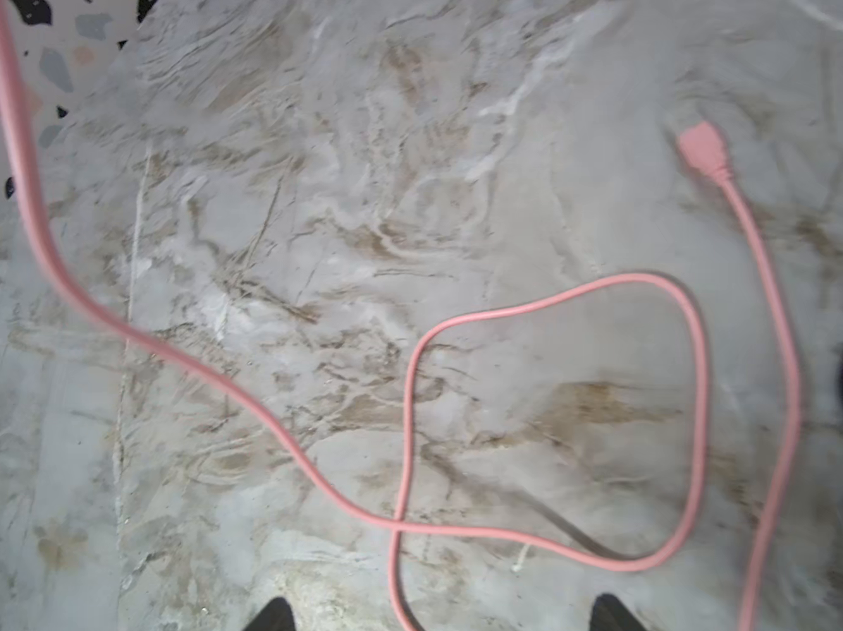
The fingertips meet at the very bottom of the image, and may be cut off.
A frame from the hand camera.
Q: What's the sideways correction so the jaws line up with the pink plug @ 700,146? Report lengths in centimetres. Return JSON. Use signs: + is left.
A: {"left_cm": -13.7}
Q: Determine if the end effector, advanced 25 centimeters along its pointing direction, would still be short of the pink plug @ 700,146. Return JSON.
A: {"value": false}
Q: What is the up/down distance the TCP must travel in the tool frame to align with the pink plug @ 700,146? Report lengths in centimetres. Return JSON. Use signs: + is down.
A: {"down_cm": -8.8}
